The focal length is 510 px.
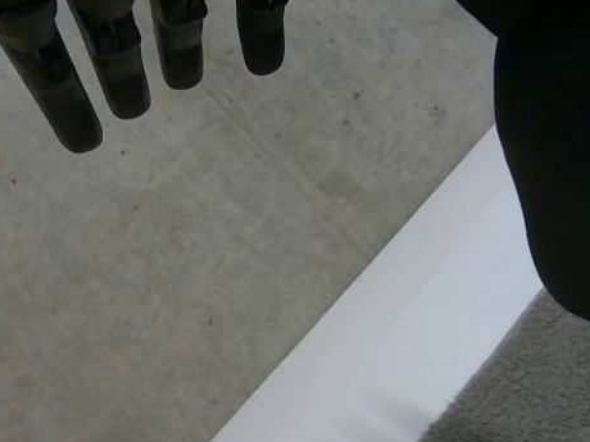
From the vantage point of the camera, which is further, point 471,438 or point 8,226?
point 8,226

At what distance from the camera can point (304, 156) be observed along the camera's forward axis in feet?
2.155

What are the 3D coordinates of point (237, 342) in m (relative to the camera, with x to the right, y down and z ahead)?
(-0.071, 0.151, 0.612)

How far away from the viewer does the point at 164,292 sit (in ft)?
1.945

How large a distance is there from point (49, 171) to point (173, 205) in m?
0.145

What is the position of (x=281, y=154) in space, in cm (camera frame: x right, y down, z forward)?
(-1.8, -8.4, 64.8)

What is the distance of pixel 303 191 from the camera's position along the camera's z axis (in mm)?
653

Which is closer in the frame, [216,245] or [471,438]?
[471,438]

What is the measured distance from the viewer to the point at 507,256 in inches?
16.16

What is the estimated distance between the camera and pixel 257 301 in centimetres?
62.3

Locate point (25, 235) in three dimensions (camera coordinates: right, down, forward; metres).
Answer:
(-0.305, 0.016, 0.555)

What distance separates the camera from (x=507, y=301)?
362 millimetres

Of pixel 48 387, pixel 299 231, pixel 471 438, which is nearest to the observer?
pixel 471 438

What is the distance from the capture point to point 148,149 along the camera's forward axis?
602mm

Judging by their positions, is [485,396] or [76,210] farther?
[76,210]

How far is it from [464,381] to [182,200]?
397mm

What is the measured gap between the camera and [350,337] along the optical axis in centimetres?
52.2

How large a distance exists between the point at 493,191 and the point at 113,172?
1.393 feet

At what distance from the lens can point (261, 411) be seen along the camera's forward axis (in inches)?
21.34

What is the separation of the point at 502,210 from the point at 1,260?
0.530m

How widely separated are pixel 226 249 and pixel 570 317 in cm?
40.3

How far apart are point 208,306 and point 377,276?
208mm

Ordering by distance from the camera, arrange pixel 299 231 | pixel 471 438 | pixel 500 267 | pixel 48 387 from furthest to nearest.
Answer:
pixel 299 231 > pixel 48 387 > pixel 500 267 > pixel 471 438
